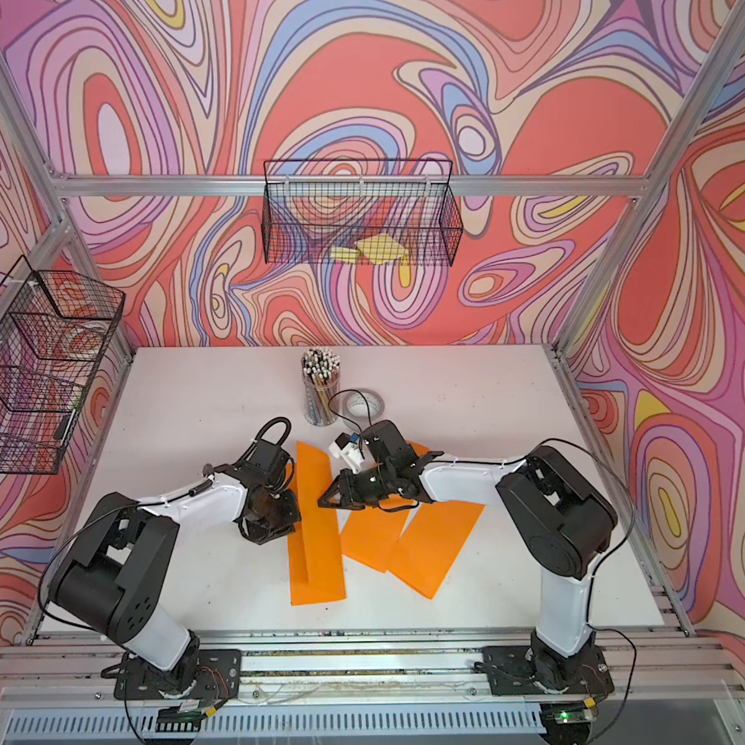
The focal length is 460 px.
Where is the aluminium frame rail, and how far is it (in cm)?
(324, 686), 74.1 cm
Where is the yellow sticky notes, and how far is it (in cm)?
(378, 248), 93.1 cm
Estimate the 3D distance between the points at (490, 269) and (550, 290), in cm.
17.7
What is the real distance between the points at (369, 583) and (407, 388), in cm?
48.7
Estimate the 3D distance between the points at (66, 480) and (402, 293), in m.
0.892
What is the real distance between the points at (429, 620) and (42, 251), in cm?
100.8
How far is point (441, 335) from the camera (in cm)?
125.5
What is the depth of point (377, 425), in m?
0.817
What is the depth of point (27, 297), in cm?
80.9
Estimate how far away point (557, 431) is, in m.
1.069
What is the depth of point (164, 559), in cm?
46.9
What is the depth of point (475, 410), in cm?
110.7
